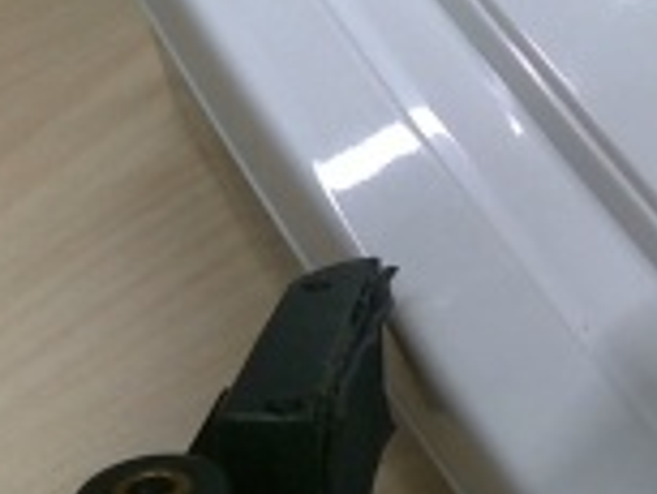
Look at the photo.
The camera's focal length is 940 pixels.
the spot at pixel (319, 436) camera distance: 7.4 centimetres.
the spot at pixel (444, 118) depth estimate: 13.8 centimetres.
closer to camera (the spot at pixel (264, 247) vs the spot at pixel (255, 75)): The spot at pixel (255, 75).
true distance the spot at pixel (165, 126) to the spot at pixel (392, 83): 15.2 centimetres.
